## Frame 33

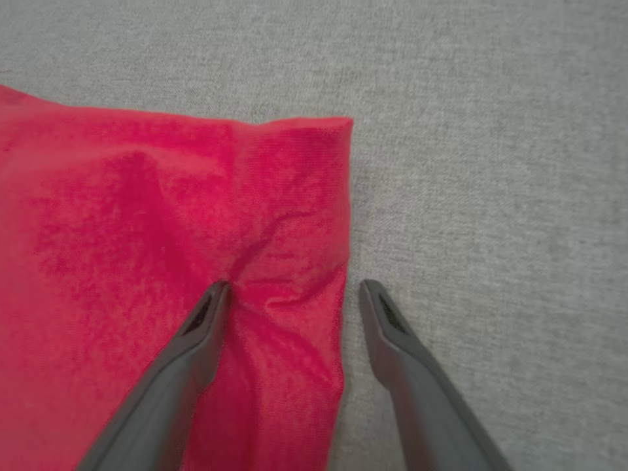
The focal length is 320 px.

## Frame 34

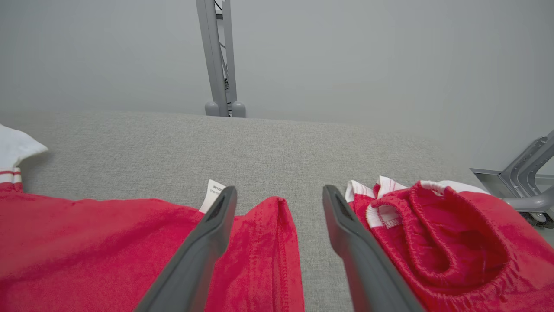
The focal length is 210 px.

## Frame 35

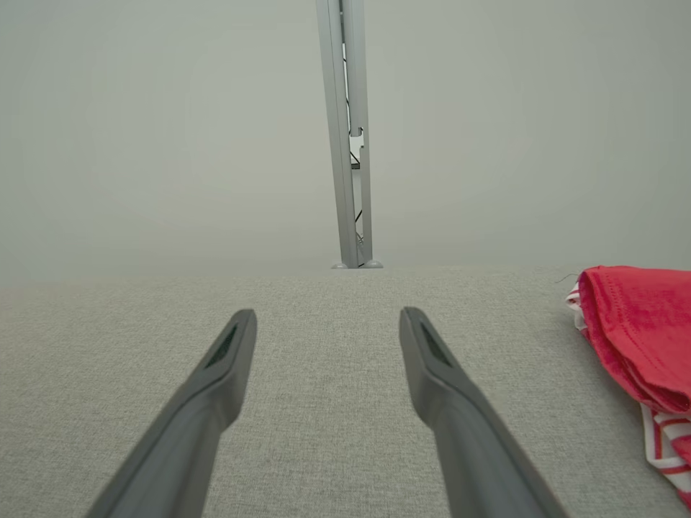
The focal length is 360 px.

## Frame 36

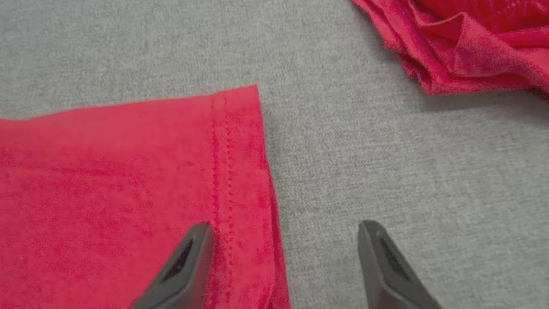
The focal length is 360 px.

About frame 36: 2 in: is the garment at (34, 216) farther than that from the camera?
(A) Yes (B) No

A

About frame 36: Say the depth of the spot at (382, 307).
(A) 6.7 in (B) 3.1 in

B

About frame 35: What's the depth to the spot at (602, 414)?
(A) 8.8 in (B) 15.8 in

A

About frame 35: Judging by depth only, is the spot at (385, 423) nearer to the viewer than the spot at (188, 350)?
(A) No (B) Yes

B

